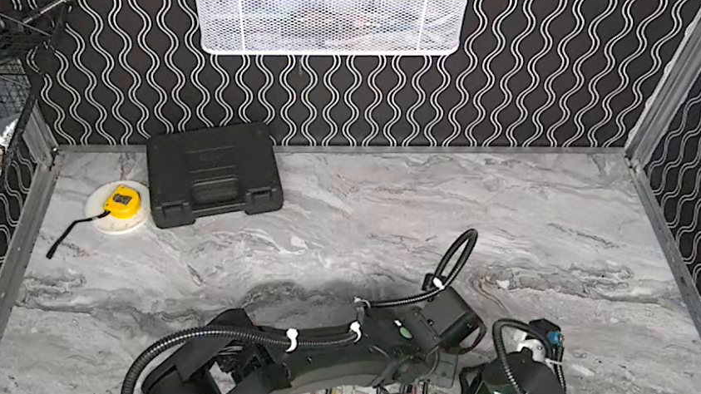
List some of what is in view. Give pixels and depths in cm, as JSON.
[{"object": "black pencil purple cap", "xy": [421, 392], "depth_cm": 91.7}, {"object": "black plastic tool case", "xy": [191, 173], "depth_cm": 111.8}]
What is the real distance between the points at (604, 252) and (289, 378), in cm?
76.9
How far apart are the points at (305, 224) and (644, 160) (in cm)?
71.0
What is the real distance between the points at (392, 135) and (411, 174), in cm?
10.5
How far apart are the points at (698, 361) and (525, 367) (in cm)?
49.6
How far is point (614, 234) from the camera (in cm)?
110.5
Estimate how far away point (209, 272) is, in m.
1.055
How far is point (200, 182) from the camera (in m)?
1.103
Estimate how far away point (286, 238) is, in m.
1.095
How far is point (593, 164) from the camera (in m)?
1.214
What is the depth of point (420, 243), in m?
1.090
